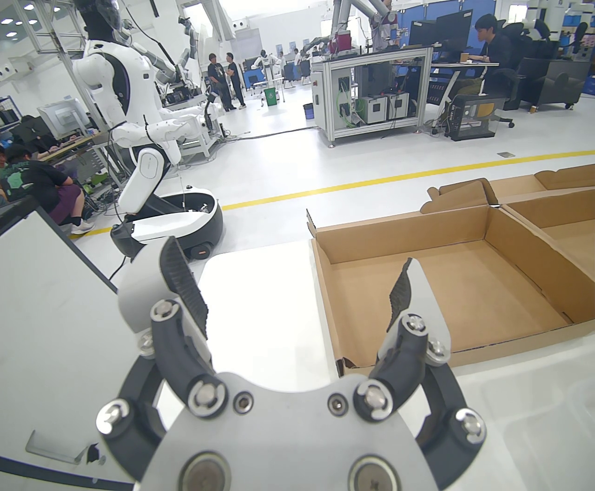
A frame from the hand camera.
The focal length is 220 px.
[request] Estimate the distance from the camera to the spot at column 254, row 105.
[reply] About 19 ft
[request] Distance between the spot at column 254, row 105 and the spot at column 252, row 344 please
[reply] About 23 ft
[request] distance camera the spot at column 102, row 145
[reply] About 10 ft
